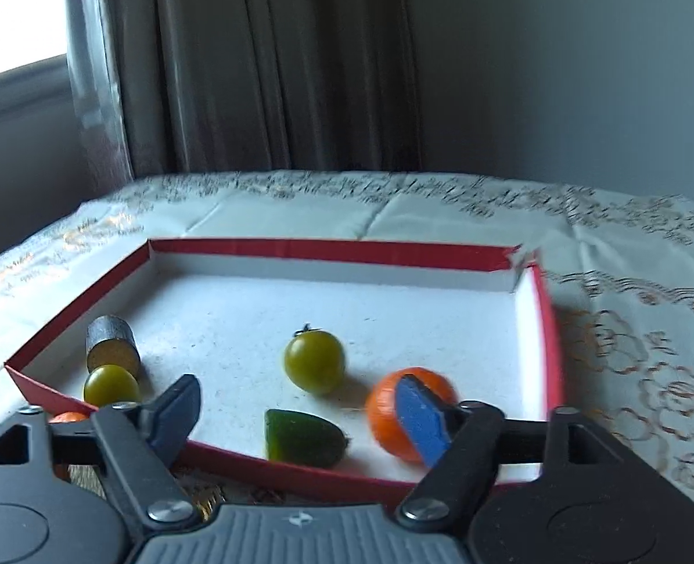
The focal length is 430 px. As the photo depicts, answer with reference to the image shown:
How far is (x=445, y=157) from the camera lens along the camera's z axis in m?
1.247

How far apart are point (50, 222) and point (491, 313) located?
906 mm

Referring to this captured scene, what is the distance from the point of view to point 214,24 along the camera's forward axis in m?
0.728

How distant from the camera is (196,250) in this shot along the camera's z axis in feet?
1.177

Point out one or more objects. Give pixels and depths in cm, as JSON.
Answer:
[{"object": "green wedge", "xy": [303, 437], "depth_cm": 18.2}]

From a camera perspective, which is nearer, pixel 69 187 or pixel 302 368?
pixel 302 368

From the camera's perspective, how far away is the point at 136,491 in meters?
0.058

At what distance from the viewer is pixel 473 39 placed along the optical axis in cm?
101.5

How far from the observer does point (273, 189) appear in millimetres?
566

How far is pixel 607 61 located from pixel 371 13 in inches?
25.45

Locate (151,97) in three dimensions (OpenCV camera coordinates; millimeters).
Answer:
(-360, -349, 704)

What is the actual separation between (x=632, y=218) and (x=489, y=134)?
2.537 ft

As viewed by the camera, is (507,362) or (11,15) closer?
(507,362)

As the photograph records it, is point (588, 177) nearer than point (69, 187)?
No

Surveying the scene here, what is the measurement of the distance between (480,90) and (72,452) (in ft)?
4.009

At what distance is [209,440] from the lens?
0.211 m

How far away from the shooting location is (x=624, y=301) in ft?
0.951

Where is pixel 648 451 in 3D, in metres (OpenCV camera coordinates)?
(0.162, 0.087, 0.176)
